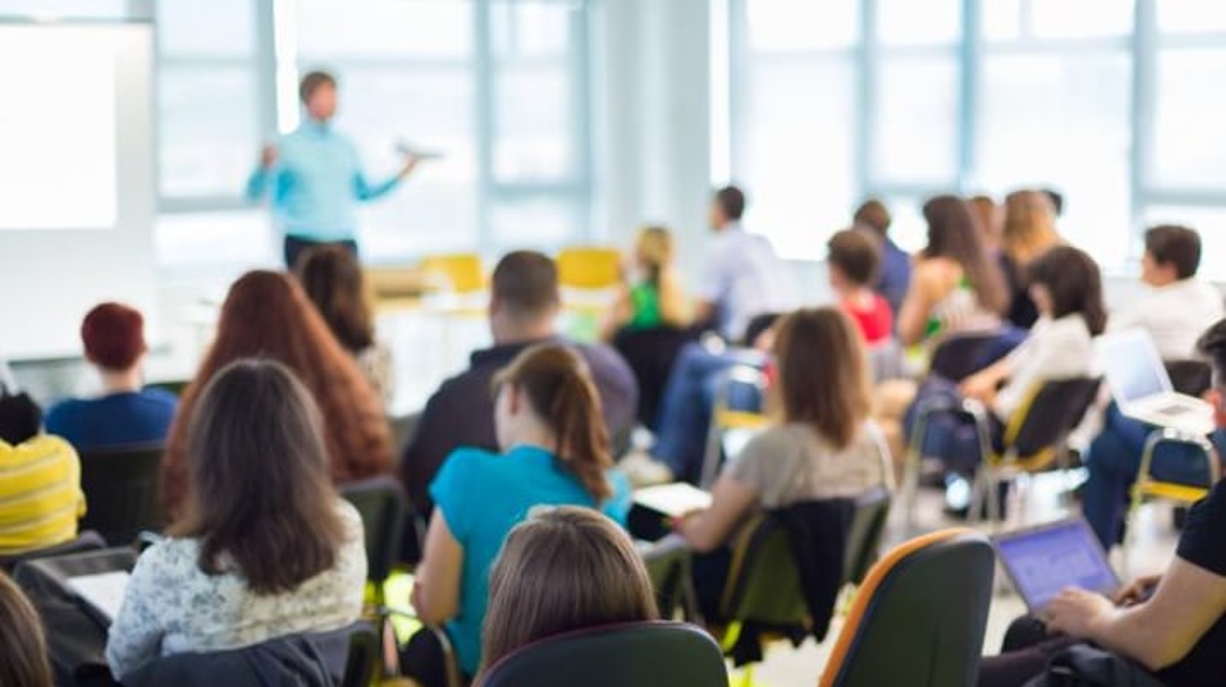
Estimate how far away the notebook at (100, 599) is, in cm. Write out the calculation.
Edge pixels: (63, 583), (127, 583)
True span ≈ 12.1 cm
Apparent span = 127 - 63 = 64 px
Focal length ≈ 1780 px
Depth = focal length · true span / apparent span = 1780 · 12.1 / 64 = 336.5 cm
